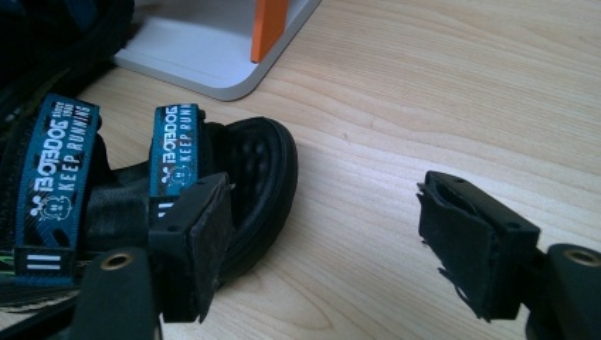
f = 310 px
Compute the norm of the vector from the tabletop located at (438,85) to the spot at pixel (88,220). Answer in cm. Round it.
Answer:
Estimated: 22 centimetres.
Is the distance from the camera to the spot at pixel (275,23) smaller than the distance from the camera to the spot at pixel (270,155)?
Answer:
nope
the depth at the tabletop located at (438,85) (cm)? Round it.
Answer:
Around 20 centimetres.
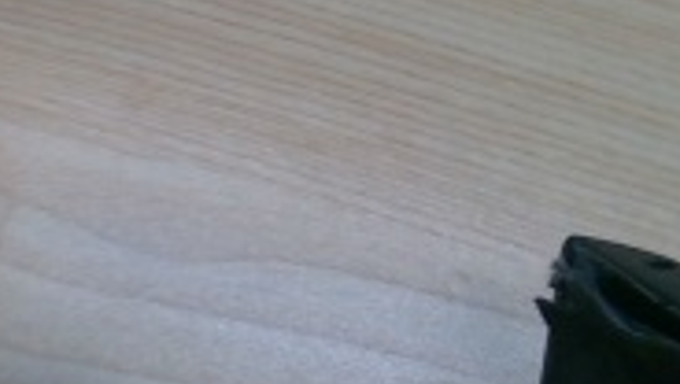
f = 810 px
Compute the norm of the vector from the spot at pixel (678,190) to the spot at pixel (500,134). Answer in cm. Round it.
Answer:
Estimated: 3 centimetres.
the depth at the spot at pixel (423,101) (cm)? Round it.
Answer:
Around 14 centimetres.
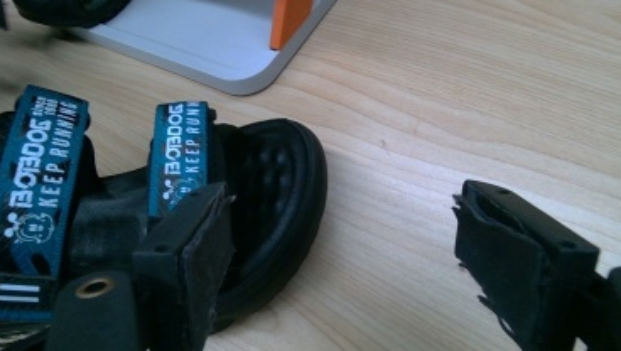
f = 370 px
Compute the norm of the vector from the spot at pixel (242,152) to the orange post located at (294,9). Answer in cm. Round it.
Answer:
Estimated: 10 centimetres.
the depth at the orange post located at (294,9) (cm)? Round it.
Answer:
Around 21 centimetres.
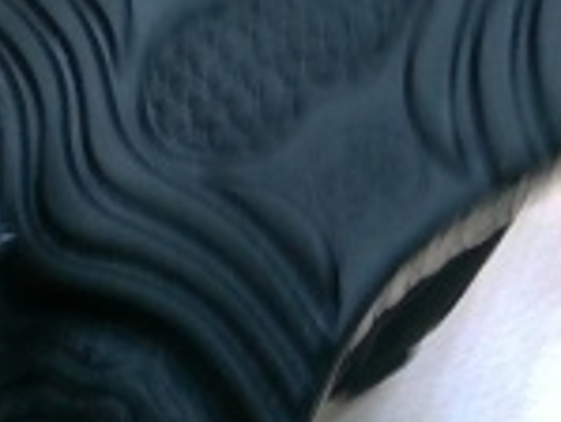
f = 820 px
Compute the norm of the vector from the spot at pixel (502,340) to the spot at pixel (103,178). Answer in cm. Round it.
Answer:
Estimated: 10 centimetres.
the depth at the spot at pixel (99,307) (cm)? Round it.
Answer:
Around 10 centimetres.
